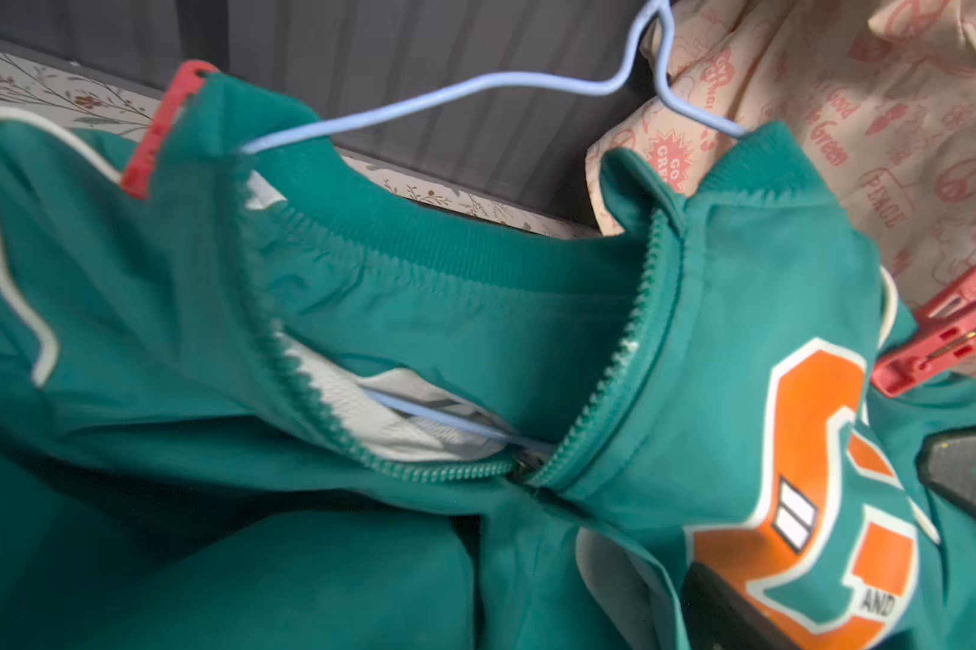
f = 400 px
Q: How far should the hand move laterally to line up with the teal jacket? Use a full sentence.
A: Seen from the wrist camera, the teal jacket is offset from the fingertips by 39 millimetres to the right.
Q: how far is the hand from the red clothespin at x=945, y=338 at the finger tips
Use a full sentence.
A: From the fingertips, the distance to the red clothespin at x=945, y=338 comes to 176 millimetres.
Q: Still short of the teal jacket after the jaws advance 30 millimetres straight ahead?
A: no
Q: image from the wrist: is it up or down to get on the teal jacket
Use a full sentence.
A: In this camera frame, the fingers aim at the teal jacket once they move up.
